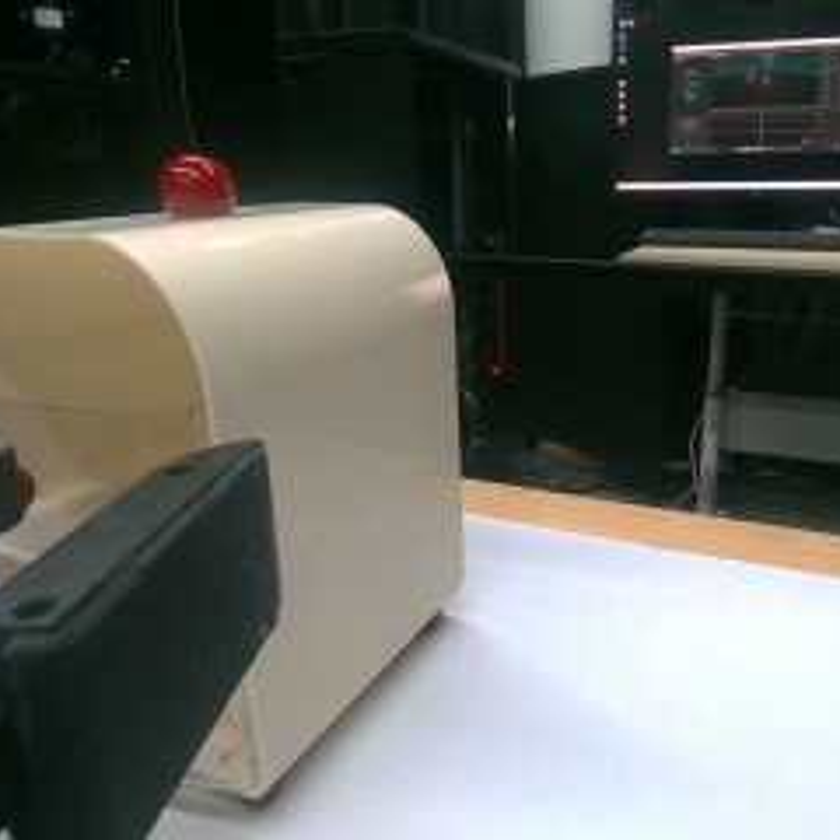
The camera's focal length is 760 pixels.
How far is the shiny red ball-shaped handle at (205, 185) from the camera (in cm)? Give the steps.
Real size ≈ 2.5 cm
Edges: (159, 185), (232, 185)
Apparent size = 232 - 159 = 73 px
Depth = focal length * real size / apparent size = 760 * 2.5 / 73 = 26.0 cm
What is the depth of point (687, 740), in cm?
32.2
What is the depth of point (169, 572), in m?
0.07
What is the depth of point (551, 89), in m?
2.07
